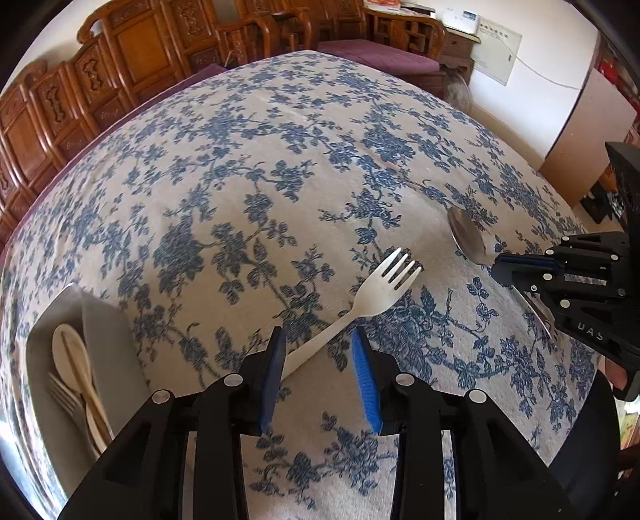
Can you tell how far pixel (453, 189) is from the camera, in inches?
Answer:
approx. 7.9 inches
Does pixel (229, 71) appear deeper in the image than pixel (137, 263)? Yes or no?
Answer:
yes
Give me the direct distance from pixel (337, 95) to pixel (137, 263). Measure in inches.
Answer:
approx. 13.1 inches
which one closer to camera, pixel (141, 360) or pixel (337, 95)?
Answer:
pixel (141, 360)
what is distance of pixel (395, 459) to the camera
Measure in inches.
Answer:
approx. 4.4 inches
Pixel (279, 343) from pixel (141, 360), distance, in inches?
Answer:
approx. 4.9 inches
